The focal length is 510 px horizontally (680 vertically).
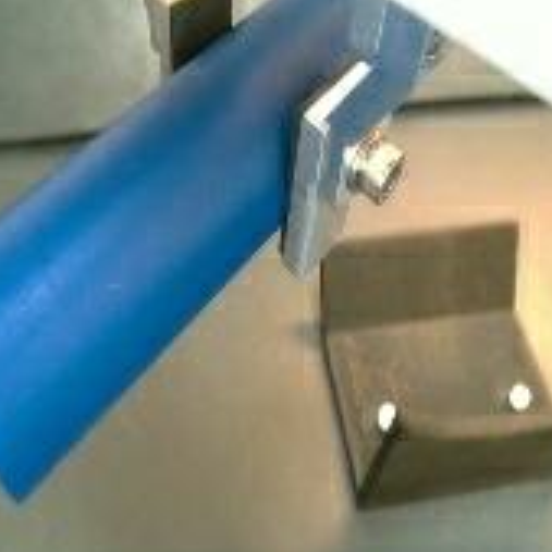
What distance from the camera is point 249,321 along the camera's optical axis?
0.31 metres

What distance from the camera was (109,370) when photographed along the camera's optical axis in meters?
0.11

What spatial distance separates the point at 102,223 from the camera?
0.11 meters

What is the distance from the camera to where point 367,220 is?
1.173 ft

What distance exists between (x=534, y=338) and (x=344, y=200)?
9.45 inches

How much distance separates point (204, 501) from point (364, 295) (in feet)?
0.41

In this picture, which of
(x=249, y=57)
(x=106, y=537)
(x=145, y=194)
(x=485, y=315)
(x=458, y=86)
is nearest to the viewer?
(x=145, y=194)

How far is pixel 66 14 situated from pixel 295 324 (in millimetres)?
229

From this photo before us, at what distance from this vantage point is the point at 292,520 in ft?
0.84

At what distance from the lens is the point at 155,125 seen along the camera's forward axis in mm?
122

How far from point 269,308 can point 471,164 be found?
184 mm

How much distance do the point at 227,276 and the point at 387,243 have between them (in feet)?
0.61

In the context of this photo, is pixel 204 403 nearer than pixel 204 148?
No

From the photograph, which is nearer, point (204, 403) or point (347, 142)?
point (347, 142)

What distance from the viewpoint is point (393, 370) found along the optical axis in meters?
0.30

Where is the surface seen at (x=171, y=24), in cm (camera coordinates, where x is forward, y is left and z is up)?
(13.9, 2.9, 5.2)

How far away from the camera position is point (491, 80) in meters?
0.42

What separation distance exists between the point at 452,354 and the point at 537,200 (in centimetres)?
13.4

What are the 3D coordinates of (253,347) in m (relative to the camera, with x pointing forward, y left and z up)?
(0.301, 0.014, -0.032)

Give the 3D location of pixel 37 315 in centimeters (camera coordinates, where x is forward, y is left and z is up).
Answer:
(9.9, 4.9, -0.6)

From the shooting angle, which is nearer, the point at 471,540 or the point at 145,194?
the point at 145,194

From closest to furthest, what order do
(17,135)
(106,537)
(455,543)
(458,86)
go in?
(106,537)
(455,543)
(17,135)
(458,86)

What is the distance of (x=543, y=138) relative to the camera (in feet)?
1.36
